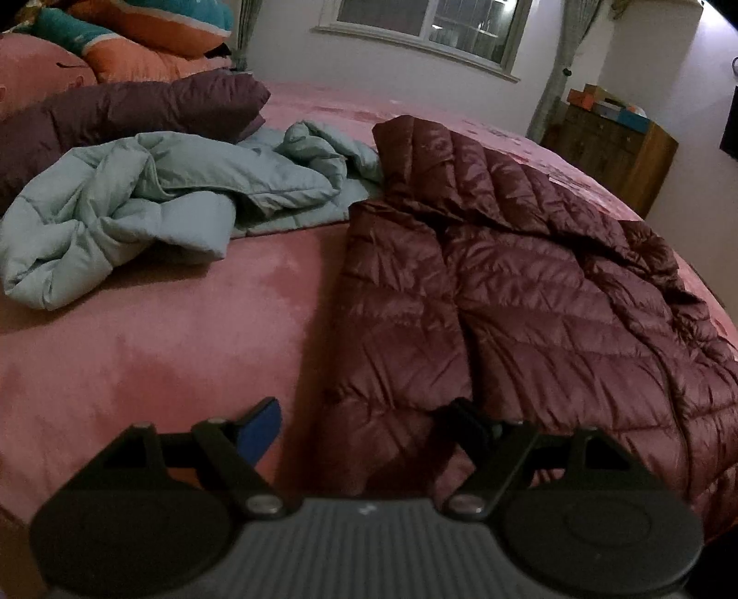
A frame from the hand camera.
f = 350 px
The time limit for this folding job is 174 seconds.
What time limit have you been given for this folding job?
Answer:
The time limit is 174 seconds.
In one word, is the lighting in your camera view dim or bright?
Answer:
Dim
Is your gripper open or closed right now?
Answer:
My gripper is open, with a gap between its two fingers.
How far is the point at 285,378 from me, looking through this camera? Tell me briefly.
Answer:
Roughly 0.178 m from the viewpoint.
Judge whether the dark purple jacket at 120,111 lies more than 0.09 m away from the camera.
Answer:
yes
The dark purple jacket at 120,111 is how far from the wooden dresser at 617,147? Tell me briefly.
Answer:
The distance is about 2.257 m.
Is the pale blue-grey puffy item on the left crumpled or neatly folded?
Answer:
It is crumpled in a loose heap.
